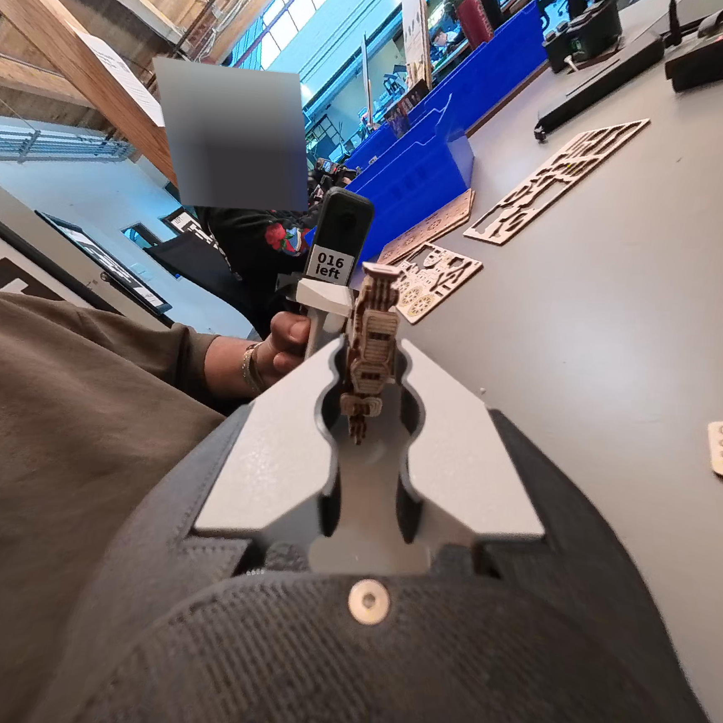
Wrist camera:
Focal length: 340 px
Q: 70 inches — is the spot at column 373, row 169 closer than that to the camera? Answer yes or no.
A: yes
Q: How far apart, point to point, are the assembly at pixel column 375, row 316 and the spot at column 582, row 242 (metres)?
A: about 0.210 metres
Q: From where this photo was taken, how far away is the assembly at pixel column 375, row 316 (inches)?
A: about 5.6 inches
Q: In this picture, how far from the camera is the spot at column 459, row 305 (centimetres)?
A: about 31.2 centimetres
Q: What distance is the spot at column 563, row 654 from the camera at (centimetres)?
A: about 4.3 centimetres
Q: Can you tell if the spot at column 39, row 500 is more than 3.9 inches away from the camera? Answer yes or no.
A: yes
